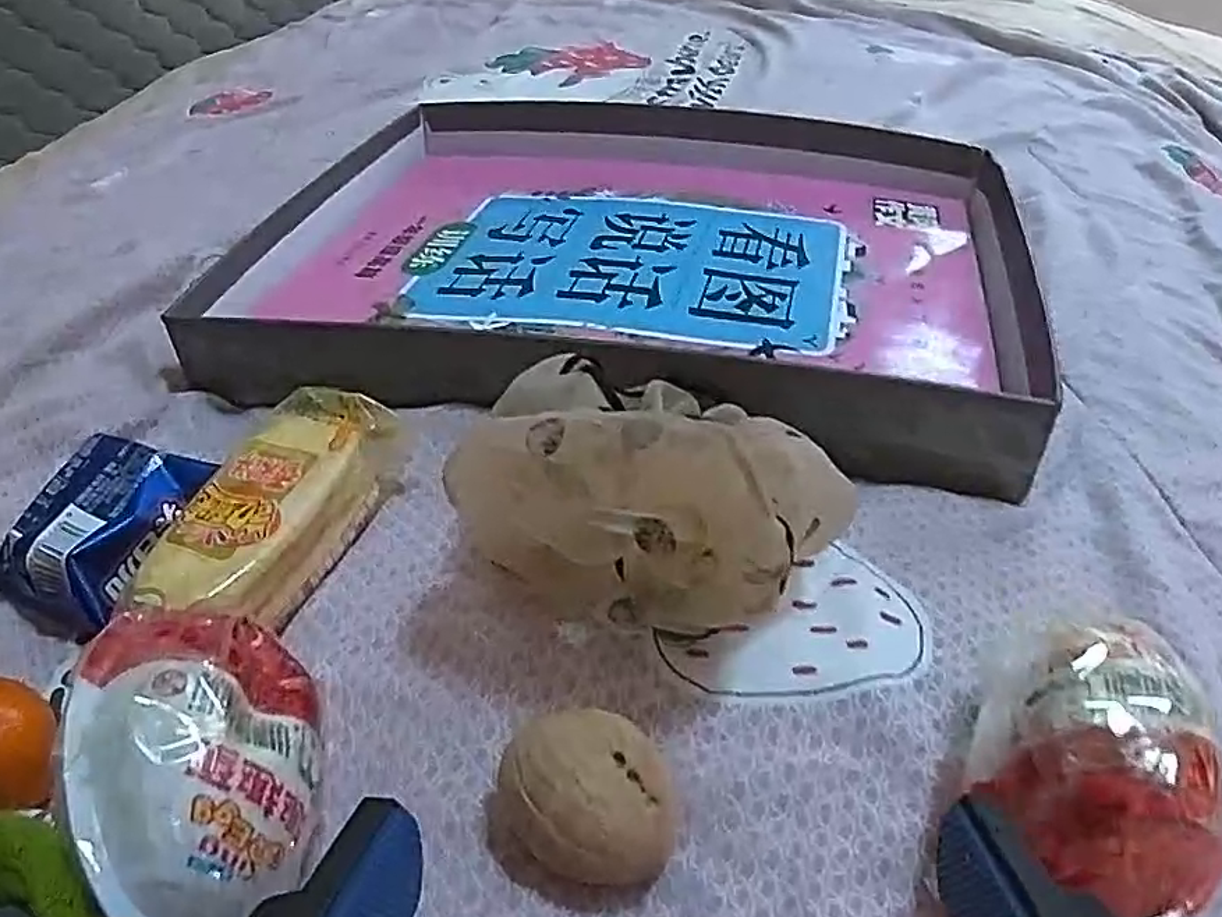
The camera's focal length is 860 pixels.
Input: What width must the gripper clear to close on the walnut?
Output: I'd estimate 1.4 in.
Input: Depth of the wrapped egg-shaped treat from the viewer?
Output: The depth is 5.1 in.
